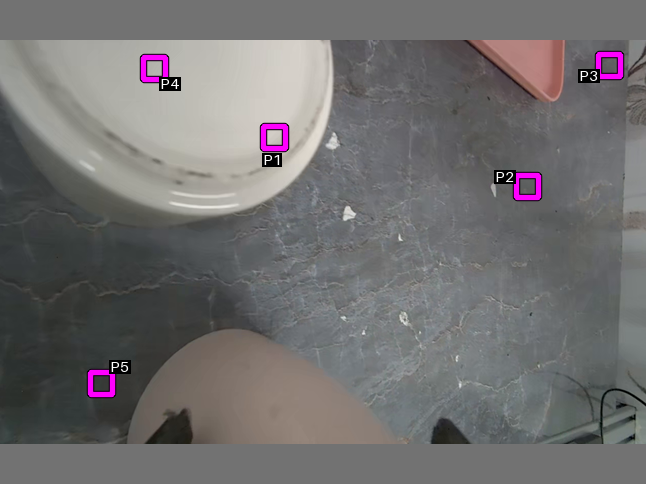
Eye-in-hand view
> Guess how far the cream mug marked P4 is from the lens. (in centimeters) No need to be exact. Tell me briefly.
It's roughly 7 cm from the lens.
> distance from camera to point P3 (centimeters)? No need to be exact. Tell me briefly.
Somewhere near 54 cm.
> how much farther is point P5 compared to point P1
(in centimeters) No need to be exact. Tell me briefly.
That's about 4 cm.
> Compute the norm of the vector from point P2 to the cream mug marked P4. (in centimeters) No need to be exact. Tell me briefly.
Close to 38 cm.
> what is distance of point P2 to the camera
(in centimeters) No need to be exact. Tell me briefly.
36 cm.
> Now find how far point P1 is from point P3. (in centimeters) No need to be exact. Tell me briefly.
Best guess: 68 cm.
